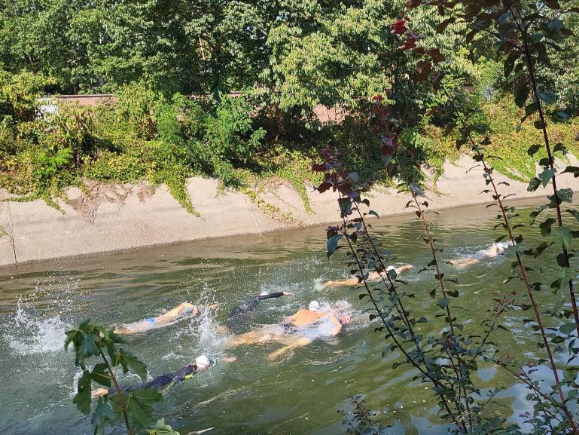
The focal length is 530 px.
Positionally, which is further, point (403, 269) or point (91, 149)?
point (91, 149)

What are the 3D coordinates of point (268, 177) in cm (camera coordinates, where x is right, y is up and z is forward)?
(-68, 130, 1747)

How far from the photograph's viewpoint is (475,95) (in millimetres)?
20190

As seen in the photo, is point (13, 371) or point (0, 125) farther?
point (0, 125)

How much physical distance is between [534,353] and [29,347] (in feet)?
22.1

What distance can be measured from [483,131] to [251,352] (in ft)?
17.3

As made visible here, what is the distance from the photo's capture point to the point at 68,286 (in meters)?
10.9

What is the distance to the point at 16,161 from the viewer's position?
15.2 m

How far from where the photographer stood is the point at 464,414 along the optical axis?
2.75 meters

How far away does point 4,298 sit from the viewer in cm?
1028

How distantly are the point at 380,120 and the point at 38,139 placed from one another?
1564cm

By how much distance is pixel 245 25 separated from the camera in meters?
17.0

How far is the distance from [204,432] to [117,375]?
1.93 meters

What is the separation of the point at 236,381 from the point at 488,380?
2.89 meters

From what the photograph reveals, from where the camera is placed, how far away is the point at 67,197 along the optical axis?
1474cm

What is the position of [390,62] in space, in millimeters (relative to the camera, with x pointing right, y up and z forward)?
(3486, 5332, 18282)

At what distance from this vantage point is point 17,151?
1570 cm

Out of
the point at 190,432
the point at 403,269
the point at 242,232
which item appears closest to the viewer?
the point at 190,432

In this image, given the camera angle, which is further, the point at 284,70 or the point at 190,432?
the point at 284,70

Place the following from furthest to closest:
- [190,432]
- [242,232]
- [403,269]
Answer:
[242,232], [403,269], [190,432]

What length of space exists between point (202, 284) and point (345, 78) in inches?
346

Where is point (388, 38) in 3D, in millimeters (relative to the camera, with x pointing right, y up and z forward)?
(3080, 5593, 16523)

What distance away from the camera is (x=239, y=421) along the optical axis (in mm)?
5481
